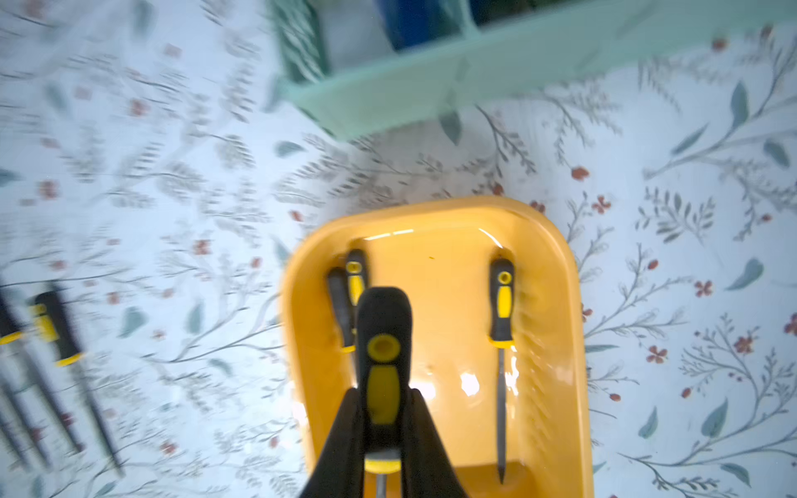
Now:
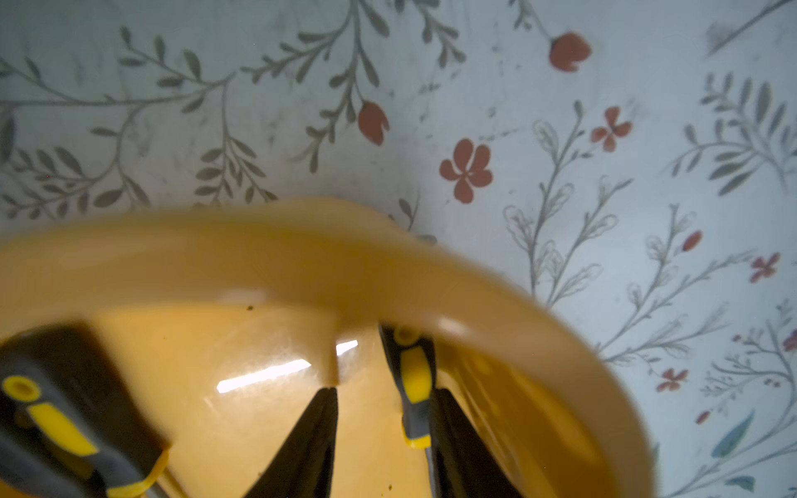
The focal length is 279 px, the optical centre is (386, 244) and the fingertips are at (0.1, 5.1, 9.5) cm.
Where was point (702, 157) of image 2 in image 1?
[650, 223]
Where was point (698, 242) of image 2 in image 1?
[657, 266]
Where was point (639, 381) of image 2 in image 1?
[633, 350]
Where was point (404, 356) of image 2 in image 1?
[501, 289]
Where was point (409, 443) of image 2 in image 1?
[493, 343]
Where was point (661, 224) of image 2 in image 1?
[633, 252]
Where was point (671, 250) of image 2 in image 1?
[641, 268]
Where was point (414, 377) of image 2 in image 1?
[504, 302]
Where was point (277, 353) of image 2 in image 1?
[437, 284]
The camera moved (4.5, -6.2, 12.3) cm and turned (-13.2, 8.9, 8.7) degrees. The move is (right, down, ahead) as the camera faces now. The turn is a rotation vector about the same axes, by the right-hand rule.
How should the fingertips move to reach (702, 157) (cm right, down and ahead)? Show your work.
Match in image 1: (650, 223)
Lens distortion: small
With the camera's turn undone = (650, 223) rotated by (13.2, -8.9, -8.7) degrees = (580, 128)
Disparity in x = 580 - 702 = -122 px
Pixels from centre = 580 - 386 = 194 px
Depth = (focal length × move right - pixels from centre × move ahead) / disparity = (279 × 4.5 - 194 × 12.3) / (-122) = (1255.5 - 2386.2) / (-122) = -1130.7 / (-122) = 9.3 cm
Right of the camera ≈ 10.6 cm
Down from the camera ≈ -2.7 cm
From the fingertips = (right, down, depth) - fingertips = (10.6, -2.7, 9.3) - (0.1, 5.1, 9.5) = (10.5, -7.8, -0.2) cm
Is that point where the fingertips would close? no
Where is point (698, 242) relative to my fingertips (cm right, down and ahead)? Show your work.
Match in image 1: (657, 266)
Lens distortion: small
With the camera's turn undone = (657, 266) rotated by (13.2, -8.9, -8.7) degrees = (584, 168)
Disparity in x = 584 - 698 = -114 px
Pixels from centre = 584 - 386 = 198 px
Depth = (focal length × move right - pixels from centre × move ahead) / disparity = (279 × 4.5 - 198 × 12.3) / (-114) = (1255.5 - 2435.4) / (-114) = -1179.9 / (-114) = 10.4 cm
Right of the camera = (x - centre x) × depth / focal length = (698 - 386) × 10.4 / 279 = 11.6 cm
Down from the camera = (y - centre y) × depth / focal length = (242 - 244) × 10.4 / 279 = -0.1 cm
From the fingertips = (right, down, depth) - fingertips = (11.6, -0.1, 10.4) - (0.1, 5.1, 9.5) = (11.5, -5.2, 0.9) cm
Is that point where the fingertips would close? no
